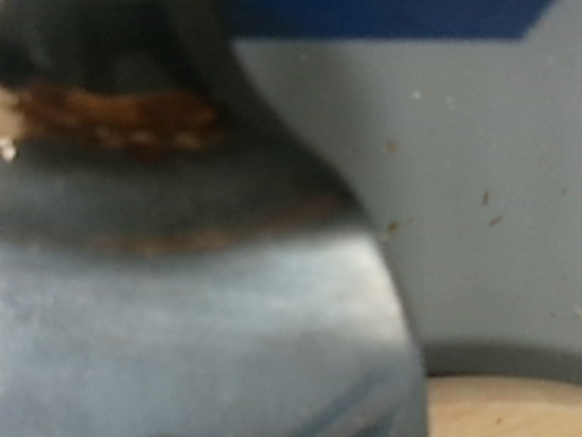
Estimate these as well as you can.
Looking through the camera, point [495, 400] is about 13.1 cm away.
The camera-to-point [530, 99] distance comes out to 13.8 cm.
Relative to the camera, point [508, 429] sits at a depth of 13.2 cm.
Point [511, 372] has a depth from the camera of 15.1 cm.
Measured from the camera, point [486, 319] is 14.7 cm away.
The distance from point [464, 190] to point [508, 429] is 3.5 cm.
